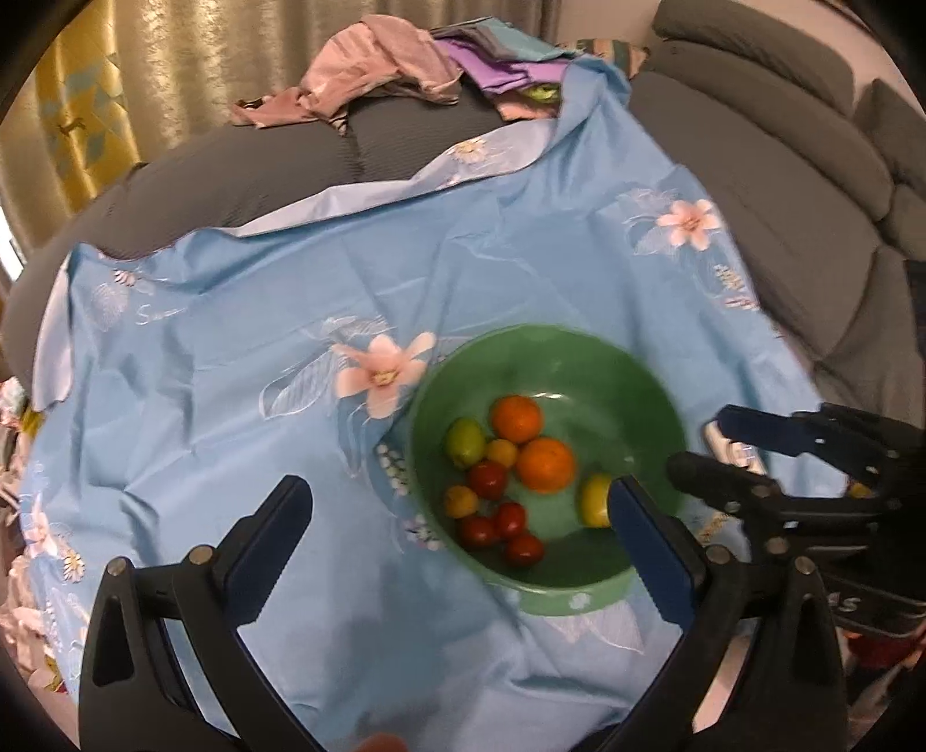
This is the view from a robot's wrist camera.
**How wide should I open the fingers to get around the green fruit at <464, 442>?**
3.4 cm

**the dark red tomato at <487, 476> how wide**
3.1 cm

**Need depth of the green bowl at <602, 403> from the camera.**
30.5 cm

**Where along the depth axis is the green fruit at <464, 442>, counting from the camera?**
27.7 cm

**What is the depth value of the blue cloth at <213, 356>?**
34.3 cm

